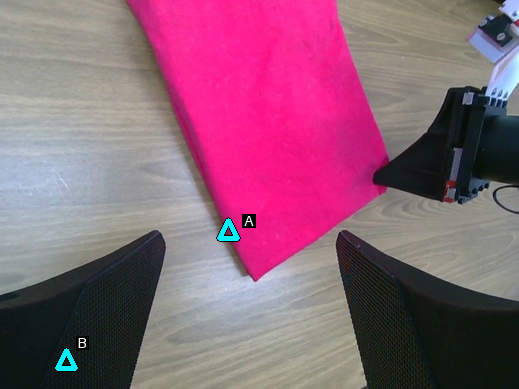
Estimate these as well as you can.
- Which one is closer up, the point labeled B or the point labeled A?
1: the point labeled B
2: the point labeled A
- 1
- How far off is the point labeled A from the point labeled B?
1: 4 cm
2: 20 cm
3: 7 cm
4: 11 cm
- 2
